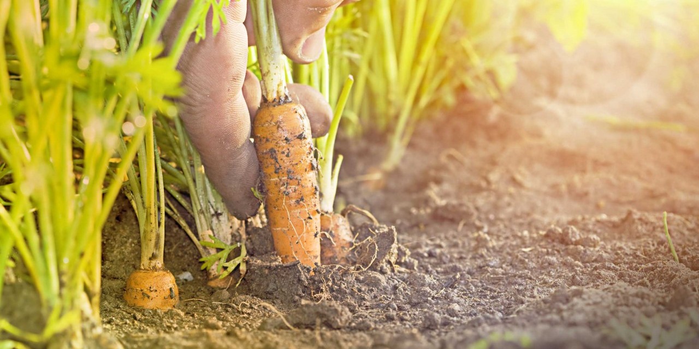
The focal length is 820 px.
- the green stalk located at [149, 205]–the carrot located at [152, 289] distance: 0.032m
- the green stalk located at [149, 205] z distance from camera: 0.303m
- the carrot located at [152, 289] real width: 0.020m
